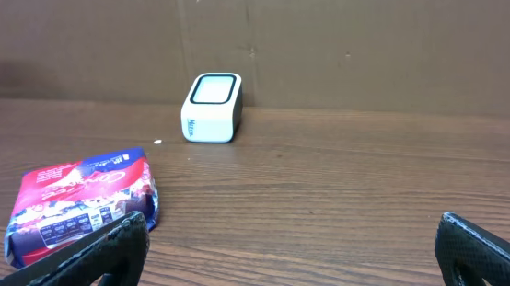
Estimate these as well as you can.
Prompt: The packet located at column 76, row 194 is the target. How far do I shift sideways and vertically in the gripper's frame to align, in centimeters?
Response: Go 22 cm to the left and 13 cm down.

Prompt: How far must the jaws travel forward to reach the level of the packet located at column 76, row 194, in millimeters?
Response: I'd say 173 mm.

